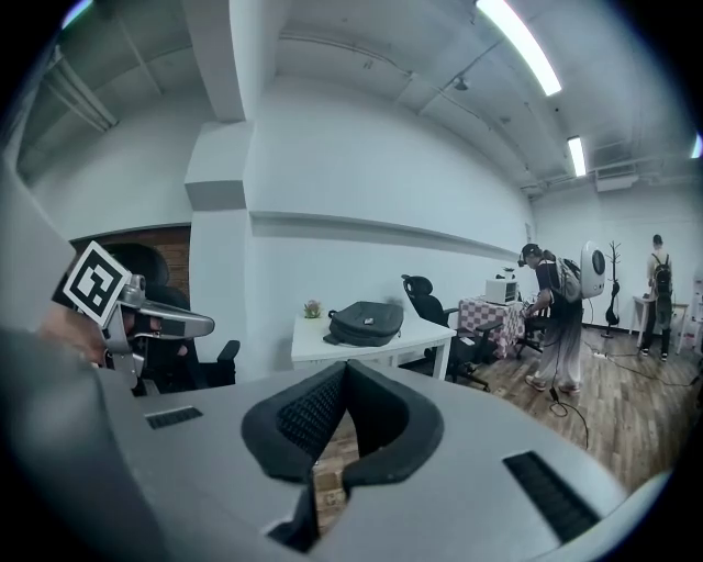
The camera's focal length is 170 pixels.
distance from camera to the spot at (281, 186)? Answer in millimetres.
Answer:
~1046 millimetres
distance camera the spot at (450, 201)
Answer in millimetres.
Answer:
~1582 millimetres
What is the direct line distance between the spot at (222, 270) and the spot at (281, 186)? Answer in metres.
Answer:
~0.708 metres
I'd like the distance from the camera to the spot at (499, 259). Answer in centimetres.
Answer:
~220.5 centimetres
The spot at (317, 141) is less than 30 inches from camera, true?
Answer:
no
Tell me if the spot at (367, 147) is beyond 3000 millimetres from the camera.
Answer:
no
